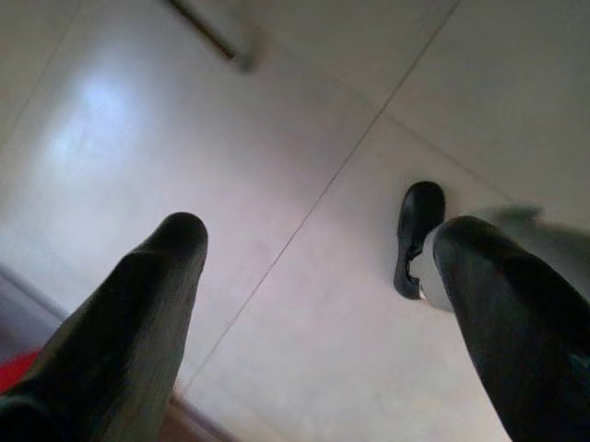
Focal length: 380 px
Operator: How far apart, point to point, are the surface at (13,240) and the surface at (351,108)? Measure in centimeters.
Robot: 66.3 cm
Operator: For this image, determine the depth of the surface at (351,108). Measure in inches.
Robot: 23.0 in
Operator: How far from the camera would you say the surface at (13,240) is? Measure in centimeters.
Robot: 70.0 cm
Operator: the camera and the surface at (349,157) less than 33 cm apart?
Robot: no
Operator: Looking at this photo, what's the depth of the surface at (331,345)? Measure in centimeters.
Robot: 63.3 cm
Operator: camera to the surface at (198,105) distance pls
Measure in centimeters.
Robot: 62.8 cm
